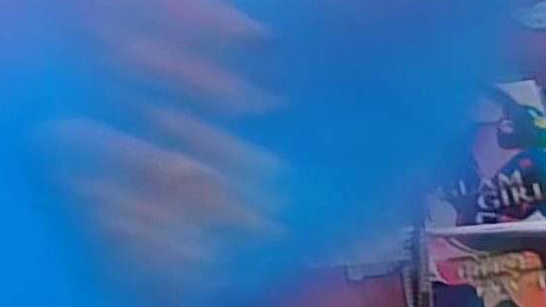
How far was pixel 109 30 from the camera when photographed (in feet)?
0.331

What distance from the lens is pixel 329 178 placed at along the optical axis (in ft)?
2.565

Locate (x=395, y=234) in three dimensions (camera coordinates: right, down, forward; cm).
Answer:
(12.3, 8.2, 76.5)

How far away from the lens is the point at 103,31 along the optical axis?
0.330ft

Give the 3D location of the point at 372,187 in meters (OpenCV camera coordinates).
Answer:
(0.101, 0.035, 0.778)

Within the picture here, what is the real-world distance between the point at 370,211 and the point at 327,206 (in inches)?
1.73

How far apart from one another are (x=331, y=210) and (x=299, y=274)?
0.072m

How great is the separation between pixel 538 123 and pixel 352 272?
26.0 cm

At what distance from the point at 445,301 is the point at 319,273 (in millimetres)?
136

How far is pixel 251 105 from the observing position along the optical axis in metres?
0.114

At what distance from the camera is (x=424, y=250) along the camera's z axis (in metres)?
0.717

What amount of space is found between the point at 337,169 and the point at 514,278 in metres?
0.207

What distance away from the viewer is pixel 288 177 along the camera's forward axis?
2.530ft

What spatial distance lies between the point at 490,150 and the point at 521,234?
0.339 feet

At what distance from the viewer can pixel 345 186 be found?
2.560ft

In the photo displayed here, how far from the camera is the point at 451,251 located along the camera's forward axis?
716mm

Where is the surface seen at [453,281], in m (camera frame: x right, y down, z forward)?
(0.167, 0.118, 0.697)

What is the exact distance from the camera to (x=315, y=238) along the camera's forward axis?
772 mm
